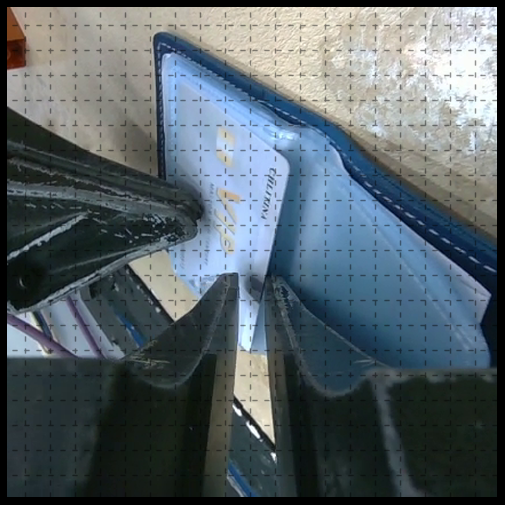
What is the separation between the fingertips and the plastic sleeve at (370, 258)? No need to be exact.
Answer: 5 centimeters
